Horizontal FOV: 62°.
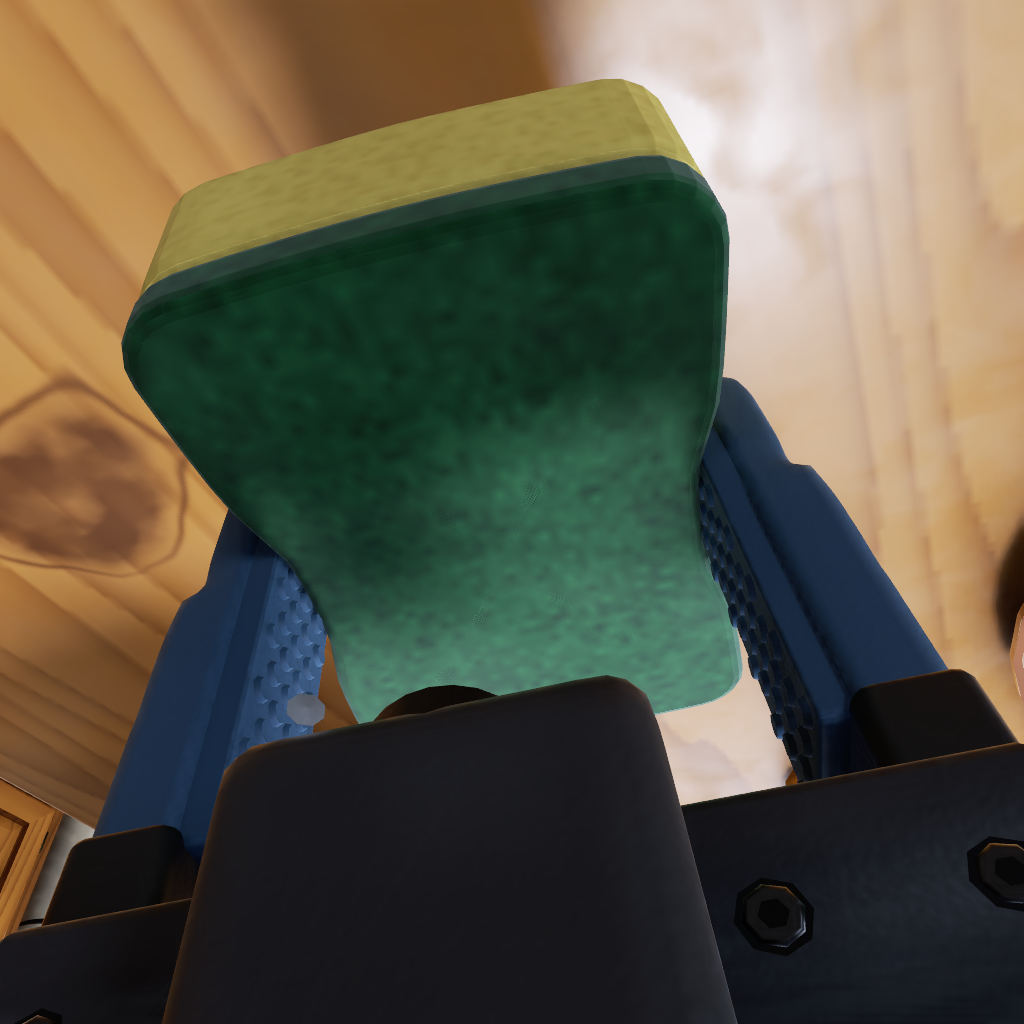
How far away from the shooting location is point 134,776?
3.27 inches

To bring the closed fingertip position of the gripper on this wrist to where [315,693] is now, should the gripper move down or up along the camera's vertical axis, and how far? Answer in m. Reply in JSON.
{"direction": "down", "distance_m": 0.029}

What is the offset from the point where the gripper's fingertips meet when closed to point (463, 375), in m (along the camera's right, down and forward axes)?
(-0.003, -0.010, -0.035)

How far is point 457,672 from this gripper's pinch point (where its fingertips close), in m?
0.031

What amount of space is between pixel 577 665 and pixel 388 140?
7.9 cm

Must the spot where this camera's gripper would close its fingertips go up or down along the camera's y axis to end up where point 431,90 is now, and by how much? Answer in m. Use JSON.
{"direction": "up", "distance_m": 0.086}

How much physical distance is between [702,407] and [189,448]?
5.8 centimetres

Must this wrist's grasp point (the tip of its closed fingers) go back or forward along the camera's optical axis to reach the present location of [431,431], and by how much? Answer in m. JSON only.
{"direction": "back", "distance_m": 0.030}

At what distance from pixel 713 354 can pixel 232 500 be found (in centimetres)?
5.8

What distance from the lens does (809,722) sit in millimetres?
75

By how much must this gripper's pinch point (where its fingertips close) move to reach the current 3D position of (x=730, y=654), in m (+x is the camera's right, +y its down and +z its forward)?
(0.037, 0.028, 0.006)

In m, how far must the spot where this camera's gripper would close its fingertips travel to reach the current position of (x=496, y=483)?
0.023

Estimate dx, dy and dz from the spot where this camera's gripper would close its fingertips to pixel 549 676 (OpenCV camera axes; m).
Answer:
(0.009, 0.031, 0.007)

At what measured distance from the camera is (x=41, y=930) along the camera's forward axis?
6.3cm

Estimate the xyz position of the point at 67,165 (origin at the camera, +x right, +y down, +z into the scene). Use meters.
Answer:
(-0.103, -0.080, 0.197)

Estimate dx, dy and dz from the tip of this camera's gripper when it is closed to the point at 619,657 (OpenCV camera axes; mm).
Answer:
(19, 28, 5)

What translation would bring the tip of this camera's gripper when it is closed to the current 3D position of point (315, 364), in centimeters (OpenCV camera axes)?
(-1.8, -1.0, -3.8)

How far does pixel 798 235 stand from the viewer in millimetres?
206

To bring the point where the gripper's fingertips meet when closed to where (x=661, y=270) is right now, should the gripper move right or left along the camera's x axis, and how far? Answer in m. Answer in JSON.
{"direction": "right", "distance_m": 0.018}

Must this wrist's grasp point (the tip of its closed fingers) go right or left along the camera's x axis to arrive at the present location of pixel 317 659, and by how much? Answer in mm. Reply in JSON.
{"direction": "left", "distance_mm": 23}
